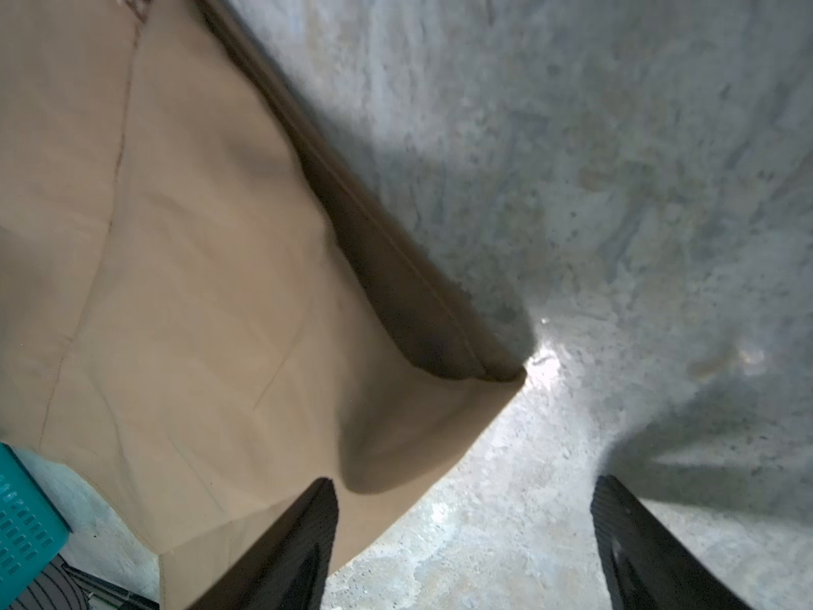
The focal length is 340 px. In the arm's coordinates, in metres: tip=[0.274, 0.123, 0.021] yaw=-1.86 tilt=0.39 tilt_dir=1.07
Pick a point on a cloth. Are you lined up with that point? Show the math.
Cloth: pixel (215, 337)
Spot straight below the gripper: (475, 450)
Gap right in the picture ≈ -0.102 m
Gap up in the picture ≈ 0.022 m
Picture right, in the arm's axes = (cos(yaw), sin(yaw)) = (cos(-1.86), sin(-1.86)) = (-0.285, -0.958)
Picture up, in the arm's axes = (-sin(yaw), cos(yaw)) = (0.958, -0.285)
Move = gap right × picture right + gap up × picture up = -0.102 × (-0.285, -0.958) + 0.022 × (0.958, -0.285) = (0.050, 0.091) m
New position = tip + move = (0.274, 0.123) + (0.050, 0.091) = (0.324, 0.214) m
Distance to move = √(0.050² + 0.091²) = 0.104 m
Lined up (within 0.02 m)? 0.104 ≥ 0.02, so no
